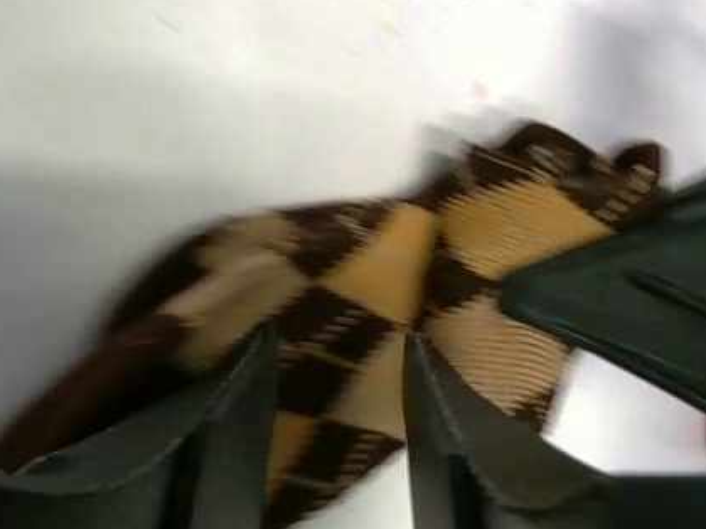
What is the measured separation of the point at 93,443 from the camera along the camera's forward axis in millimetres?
84

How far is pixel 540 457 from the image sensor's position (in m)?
0.08

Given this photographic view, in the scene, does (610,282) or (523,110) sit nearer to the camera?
(610,282)

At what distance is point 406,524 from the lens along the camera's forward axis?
21.0 cm

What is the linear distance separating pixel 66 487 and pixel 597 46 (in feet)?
0.86

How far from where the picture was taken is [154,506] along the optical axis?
2.60 inches

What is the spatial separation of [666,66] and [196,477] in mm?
317

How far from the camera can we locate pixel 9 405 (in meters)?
0.12

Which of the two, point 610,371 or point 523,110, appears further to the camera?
point 610,371

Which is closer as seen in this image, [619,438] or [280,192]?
[280,192]

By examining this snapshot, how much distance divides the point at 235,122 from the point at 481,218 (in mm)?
70

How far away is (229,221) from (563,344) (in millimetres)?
101

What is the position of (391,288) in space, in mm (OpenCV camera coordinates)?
(10, 7, 177)

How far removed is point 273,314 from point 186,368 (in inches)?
0.99

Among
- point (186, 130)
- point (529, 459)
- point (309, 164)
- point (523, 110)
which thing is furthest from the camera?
point (523, 110)

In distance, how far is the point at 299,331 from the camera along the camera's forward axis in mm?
157

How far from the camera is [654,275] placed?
16.9 cm

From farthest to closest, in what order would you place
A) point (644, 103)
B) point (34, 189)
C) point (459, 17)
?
1. point (644, 103)
2. point (459, 17)
3. point (34, 189)

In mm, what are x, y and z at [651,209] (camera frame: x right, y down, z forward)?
(78, -14, 171)

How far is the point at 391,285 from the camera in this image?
177 millimetres

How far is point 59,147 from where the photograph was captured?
4.83 inches

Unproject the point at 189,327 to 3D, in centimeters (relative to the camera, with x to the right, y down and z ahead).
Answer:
(-3.2, 1.2, 12.9)

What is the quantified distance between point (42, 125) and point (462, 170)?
106mm
